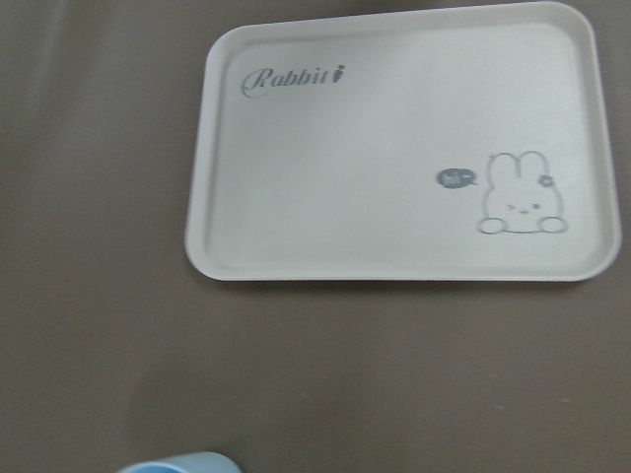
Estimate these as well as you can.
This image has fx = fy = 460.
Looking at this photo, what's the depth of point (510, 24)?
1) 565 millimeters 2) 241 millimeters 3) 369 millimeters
3) 369 millimeters
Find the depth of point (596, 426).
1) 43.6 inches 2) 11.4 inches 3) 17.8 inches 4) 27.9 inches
2) 11.4 inches
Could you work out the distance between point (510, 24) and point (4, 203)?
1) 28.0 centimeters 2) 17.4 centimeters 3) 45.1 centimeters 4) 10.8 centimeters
3) 45.1 centimeters
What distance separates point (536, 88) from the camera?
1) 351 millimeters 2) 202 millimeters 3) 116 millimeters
1) 351 millimeters
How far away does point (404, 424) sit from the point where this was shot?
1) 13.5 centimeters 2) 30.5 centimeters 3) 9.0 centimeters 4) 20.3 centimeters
2) 30.5 centimeters
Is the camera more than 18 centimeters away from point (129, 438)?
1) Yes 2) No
1) Yes
